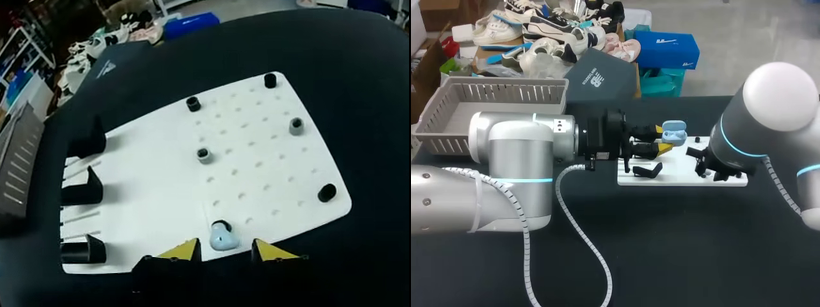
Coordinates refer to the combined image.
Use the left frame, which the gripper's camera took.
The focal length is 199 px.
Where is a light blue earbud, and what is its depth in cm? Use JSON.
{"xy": [223, 235], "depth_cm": 10.6}
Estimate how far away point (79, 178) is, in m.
0.19
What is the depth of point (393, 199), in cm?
12.5
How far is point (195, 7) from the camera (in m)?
2.11
